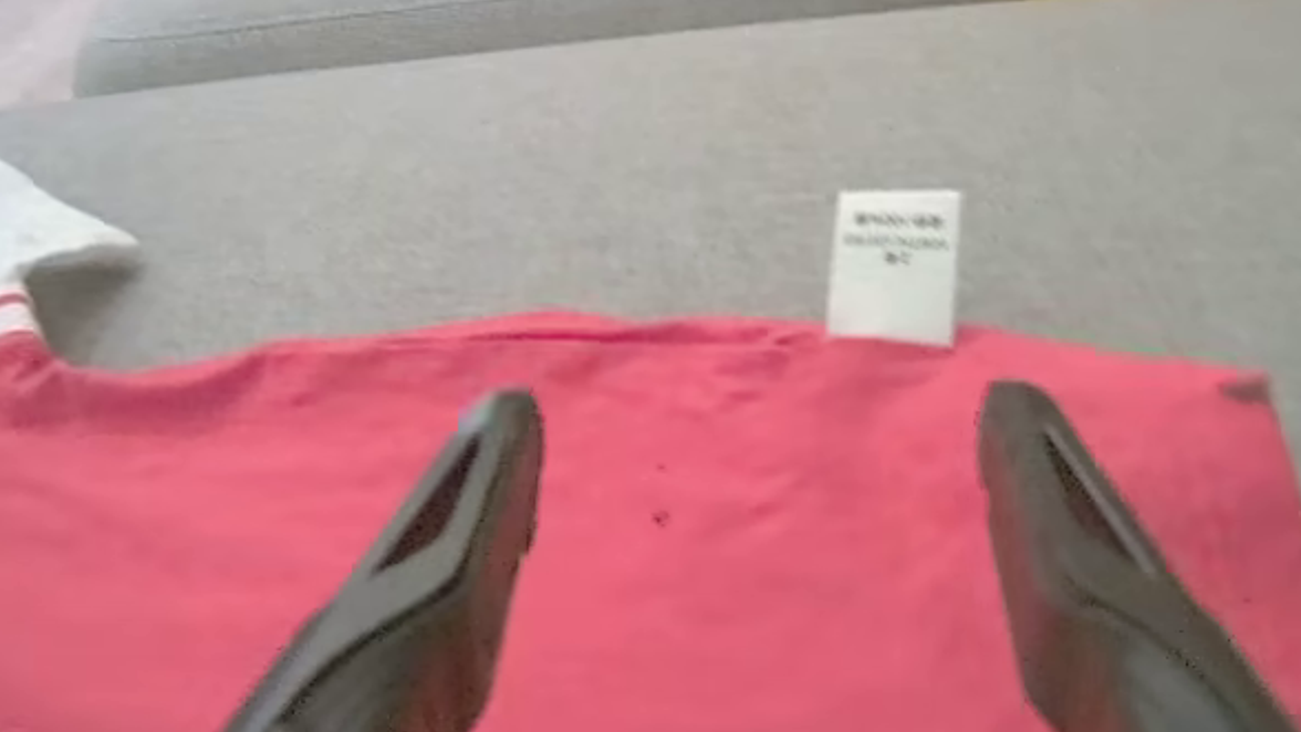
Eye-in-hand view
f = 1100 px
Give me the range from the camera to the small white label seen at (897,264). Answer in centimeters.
Somewhere near 22.6 cm.
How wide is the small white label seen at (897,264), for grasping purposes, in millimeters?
Roughly 26 mm.
